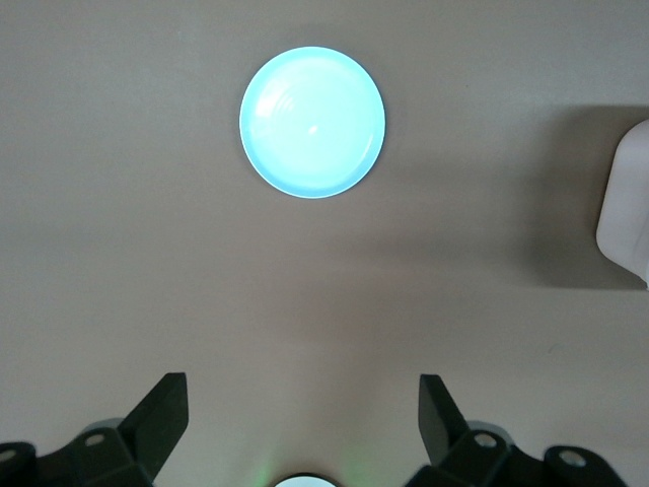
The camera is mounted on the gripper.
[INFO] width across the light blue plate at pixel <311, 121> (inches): 7.3
